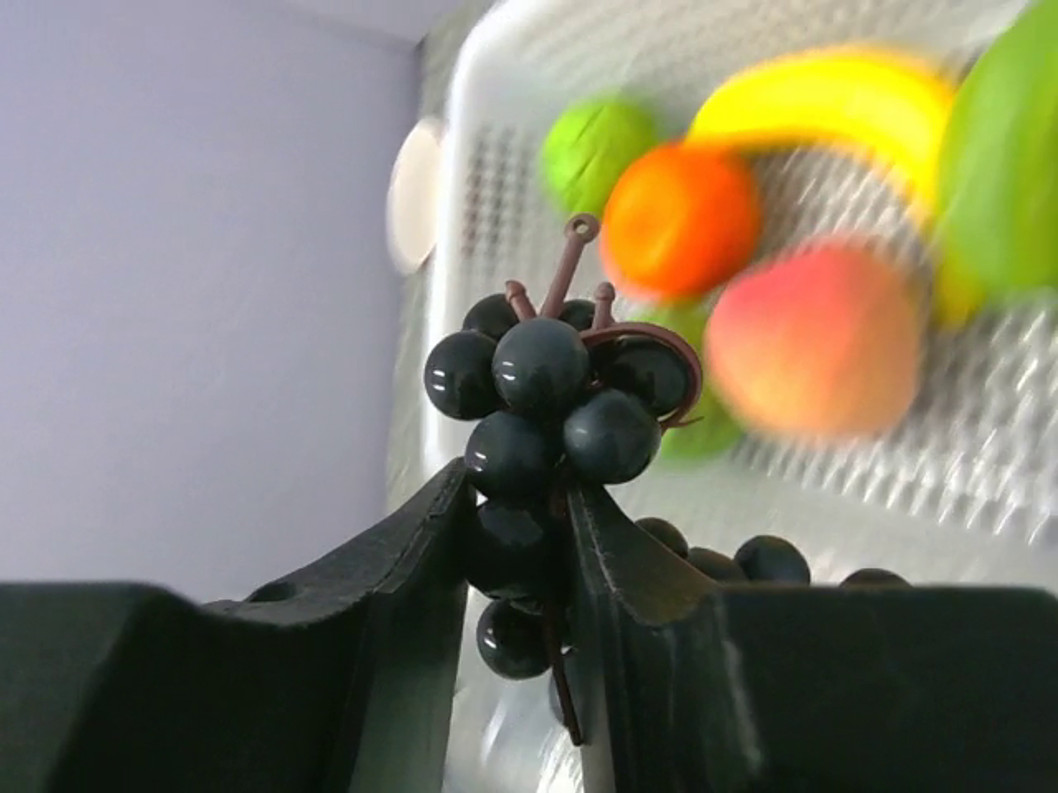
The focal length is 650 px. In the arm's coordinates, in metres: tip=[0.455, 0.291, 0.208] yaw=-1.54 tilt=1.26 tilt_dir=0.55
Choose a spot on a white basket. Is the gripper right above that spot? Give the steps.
White basket: at (916, 503)
Going straight down, the gripper lands at: (937, 466)
Offset right in the picture ~ -0.009 m
Offset up in the picture ~ -0.015 m
Picture right, in the arm's axes = (cos(yaw), sin(yaw)) = (cos(-1.54), sin(-1.54)) = (0.031, -1.000)
Picture up, in the arm's axes = (-sin(yaw), cos(yaw)) = (1.000, 0.031)
Move = offset right * picture right + offset up * picture up = -0.009 * (0.031, -1.000) + (-0.015) * (1.000, 0.031) = (-0.015, 0.009) m
Goal = tip + move = (0.455, 0.291) + (-0.015, 0.009) = (0.440, 0.300) m
Distance to move = sqrt((-0.015)**2 + 0.009**2) = 0.017 m
Lined up (within 0.02 m)? 0.017 < 0.02, so yes
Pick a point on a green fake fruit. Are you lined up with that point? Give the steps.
Green fake fruit: at (600, 136)
Going straight down, the gripper lands at: (937, 466)
Offset right in the picture ~ -0.120 m
Offset up in the picture ~ 0.165 m
Picture right, in the arm's axes = (cos(yaw), sin(yaw)) = (cos(-1.54), sin(-1.54)) = (0.031, -1.000)
Picture up, in the arm's axes = (-sin(yaw), cos(yaw)) = (1.000, 0.031)
Move = offset right * picture right + offset up * picture up = -0.120 * (0.031, -1.000) + 0.165 * (1.000, 0.031) = (0.161, 0.125) m
Goal = tip + move = (0.455, 0.291) + (0.161, 0.125) = (0.616, 0.416) m
Distance to move = sqrt(0.161**2 + 0.125**2) = 0.204 m
Lined up (within 0.02 m)? 0.204 >= 0.02, so no
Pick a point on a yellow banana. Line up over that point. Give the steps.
Yellow banana: at (876, 103)
Going straight down, the gripper lands at: (937, 466)
Offset right in the picture ~ 0.007 m, after correcting for the viewing angle (in raw pixels, the point is left of the landing spot)
Offset up in the picture ~ 0.130 m
Picture right, in the arm's axes = (cos(yaw), sin(yaw)) = (cos(-1.54), sin(-1.54)) = (0.031, -1.000)
Picture up, in the arm's axes = (-sin(yaw), cos(yaw)) = (1.000, 0.031)
Move = offset right * picture right + offset up * picture up = 0.007 * (0.031, -1.000) + 0.130 * (1.000, 0.031) = (0.130, -0.003) m
Goal = tip + move = (0.455, 0.291) + (0.130, -0.003) = (0.585, 0.288) m
Distance to move = sqrt(0.130**2 + (-0.003)**2) = 0.130 m
Lined up before the move (within 0.02 m)? 0.130 >= 0.02, so no
